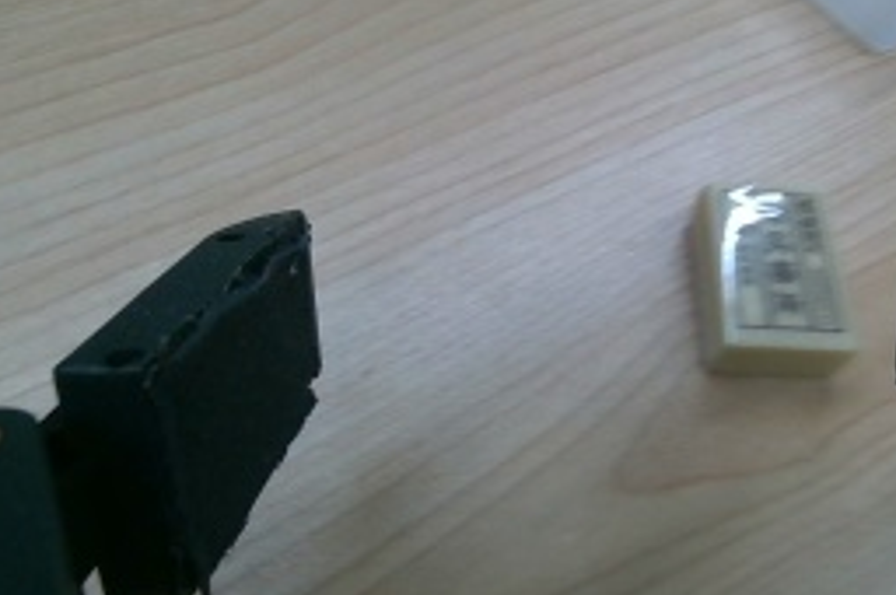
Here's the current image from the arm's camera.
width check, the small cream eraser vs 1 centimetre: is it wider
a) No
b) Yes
b) Yes

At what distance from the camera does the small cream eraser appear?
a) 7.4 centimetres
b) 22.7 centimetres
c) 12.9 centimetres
c) 12.9 centimetres

